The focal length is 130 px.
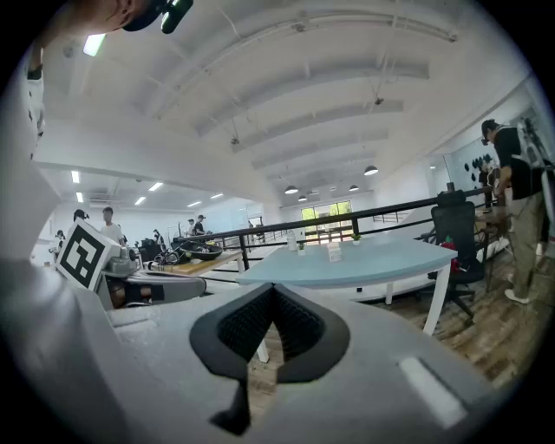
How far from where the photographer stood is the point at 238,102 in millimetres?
2250

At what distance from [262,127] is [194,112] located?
185.3 centimetres

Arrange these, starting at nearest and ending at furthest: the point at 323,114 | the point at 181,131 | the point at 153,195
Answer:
1. the point at 181,131
2. the point at 323,114
3. the point at 153,195

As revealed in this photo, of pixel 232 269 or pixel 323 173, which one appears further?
pixel 323 173

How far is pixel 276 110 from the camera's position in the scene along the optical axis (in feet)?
8.97

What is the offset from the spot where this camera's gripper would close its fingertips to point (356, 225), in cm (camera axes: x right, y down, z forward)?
(87.3, 0.4, 115.2)

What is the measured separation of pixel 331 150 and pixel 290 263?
5.17 metres

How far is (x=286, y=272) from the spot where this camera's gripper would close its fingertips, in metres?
0.64

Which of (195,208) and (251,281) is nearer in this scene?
(251,281)

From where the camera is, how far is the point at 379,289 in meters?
1.15

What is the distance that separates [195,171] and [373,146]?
627.0 centimetres

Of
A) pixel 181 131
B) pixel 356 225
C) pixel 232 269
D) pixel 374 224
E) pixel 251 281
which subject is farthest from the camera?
pixel 374 224

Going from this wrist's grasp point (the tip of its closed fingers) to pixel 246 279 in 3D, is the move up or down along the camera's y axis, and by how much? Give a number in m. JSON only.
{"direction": "down", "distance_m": 0.282}

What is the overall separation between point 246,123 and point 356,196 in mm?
5889

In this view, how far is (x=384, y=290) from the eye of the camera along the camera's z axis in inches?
43.36

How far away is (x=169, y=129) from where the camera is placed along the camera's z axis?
88.02 inches

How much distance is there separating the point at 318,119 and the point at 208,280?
4.71 m

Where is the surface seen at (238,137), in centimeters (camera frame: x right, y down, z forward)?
(-110.3, -247.0, 350.6)

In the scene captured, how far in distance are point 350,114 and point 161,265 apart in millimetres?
5031

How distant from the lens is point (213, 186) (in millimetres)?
3701

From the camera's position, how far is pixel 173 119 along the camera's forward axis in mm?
2092

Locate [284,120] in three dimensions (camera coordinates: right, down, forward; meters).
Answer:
(0.256, -2.765, 3.142)

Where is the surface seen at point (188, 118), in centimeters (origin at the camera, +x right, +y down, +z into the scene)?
(-198.2, -233.3, 225.5)

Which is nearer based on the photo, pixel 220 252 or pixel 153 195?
pixel 220 252

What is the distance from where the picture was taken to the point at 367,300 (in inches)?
42.52

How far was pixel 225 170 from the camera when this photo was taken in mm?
4071

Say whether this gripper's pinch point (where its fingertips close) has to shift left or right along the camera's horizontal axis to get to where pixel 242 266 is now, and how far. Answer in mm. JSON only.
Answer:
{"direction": "left", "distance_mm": 413}
